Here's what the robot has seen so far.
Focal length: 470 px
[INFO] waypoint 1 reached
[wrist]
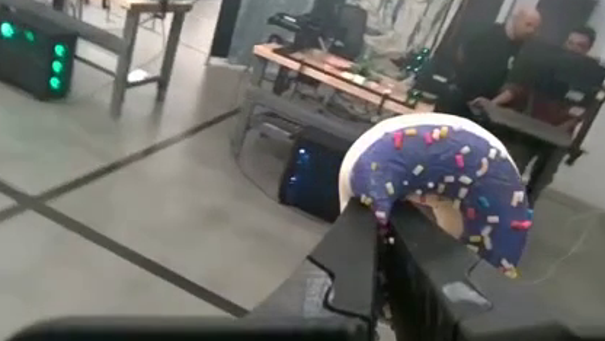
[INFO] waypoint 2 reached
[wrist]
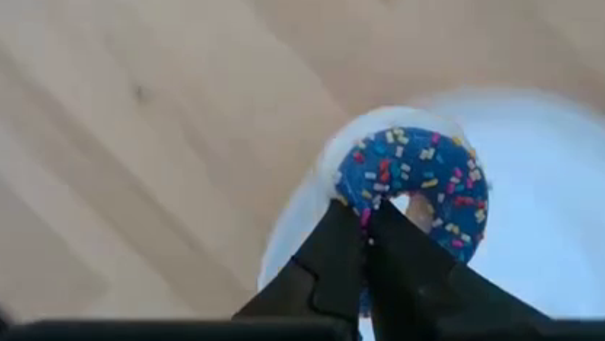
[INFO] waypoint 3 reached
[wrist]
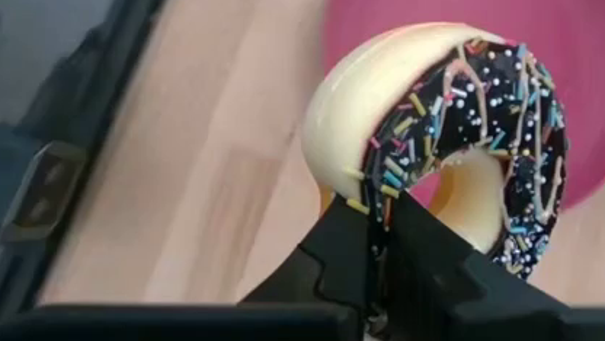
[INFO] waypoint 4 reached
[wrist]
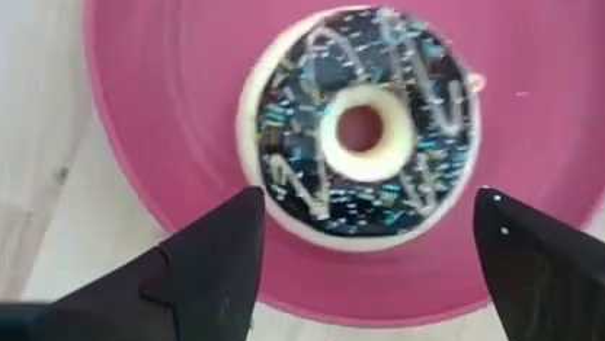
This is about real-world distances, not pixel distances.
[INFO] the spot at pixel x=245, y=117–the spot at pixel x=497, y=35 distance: 0.4 ft
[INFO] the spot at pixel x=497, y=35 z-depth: 0.6 ft
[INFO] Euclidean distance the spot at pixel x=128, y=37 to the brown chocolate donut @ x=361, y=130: 0.3 ft
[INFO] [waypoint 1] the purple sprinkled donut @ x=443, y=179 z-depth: 0.4 ft
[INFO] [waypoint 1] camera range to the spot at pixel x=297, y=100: 10.0 ft
